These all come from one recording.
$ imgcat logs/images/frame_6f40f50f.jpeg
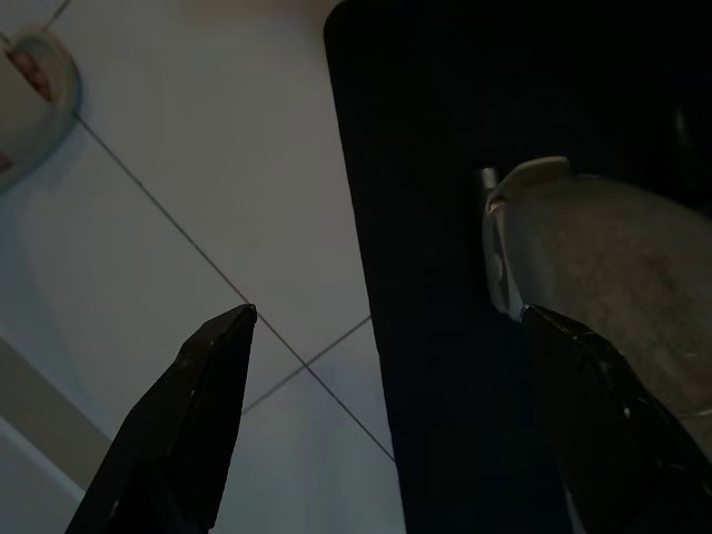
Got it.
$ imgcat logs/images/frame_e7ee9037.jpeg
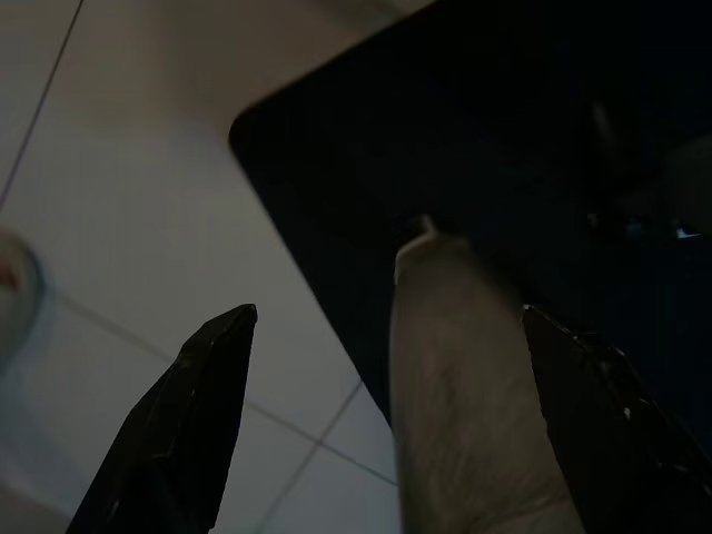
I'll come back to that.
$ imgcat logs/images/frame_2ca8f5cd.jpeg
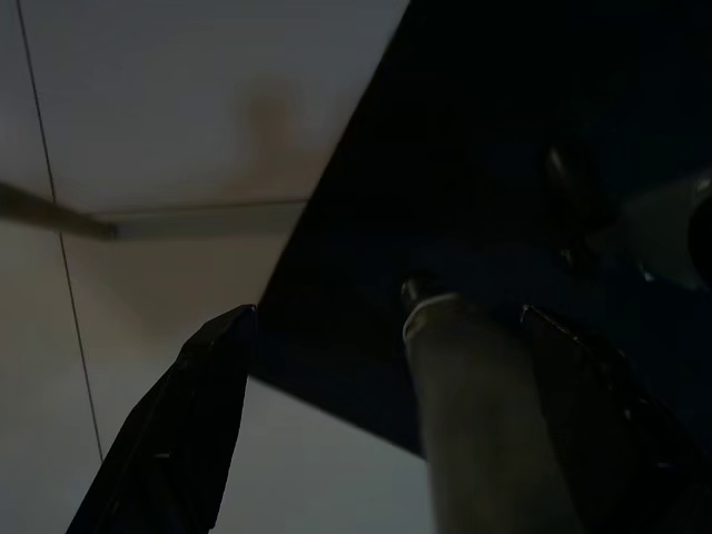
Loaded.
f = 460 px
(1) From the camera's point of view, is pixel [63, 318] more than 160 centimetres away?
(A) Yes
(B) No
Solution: B
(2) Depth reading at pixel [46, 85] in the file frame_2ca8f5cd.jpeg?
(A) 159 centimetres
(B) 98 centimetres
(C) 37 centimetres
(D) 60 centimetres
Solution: D
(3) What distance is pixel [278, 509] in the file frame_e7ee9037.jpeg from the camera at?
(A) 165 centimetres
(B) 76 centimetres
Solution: B
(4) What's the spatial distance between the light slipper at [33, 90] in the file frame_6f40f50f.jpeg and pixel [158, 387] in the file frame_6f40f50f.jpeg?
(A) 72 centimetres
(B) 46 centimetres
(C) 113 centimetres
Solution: A
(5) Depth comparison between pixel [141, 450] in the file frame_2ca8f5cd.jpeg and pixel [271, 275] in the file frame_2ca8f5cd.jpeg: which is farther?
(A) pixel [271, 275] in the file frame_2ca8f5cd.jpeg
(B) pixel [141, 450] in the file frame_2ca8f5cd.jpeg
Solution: A
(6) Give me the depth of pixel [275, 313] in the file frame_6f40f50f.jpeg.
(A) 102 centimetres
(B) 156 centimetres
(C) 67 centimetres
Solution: C
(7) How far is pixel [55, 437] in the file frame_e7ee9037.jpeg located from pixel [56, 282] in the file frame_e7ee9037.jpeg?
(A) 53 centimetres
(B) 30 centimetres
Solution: B
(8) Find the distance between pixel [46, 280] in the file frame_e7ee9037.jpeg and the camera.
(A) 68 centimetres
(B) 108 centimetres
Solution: A
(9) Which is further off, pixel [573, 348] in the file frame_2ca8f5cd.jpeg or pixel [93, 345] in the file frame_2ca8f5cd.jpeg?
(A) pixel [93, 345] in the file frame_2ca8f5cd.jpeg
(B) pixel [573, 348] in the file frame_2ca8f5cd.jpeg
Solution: A
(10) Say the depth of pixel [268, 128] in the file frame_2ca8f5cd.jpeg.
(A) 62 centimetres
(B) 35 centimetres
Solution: A
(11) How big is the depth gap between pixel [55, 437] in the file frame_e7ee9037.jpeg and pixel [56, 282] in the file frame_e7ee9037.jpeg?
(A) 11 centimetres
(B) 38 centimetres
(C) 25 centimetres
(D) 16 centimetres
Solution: A
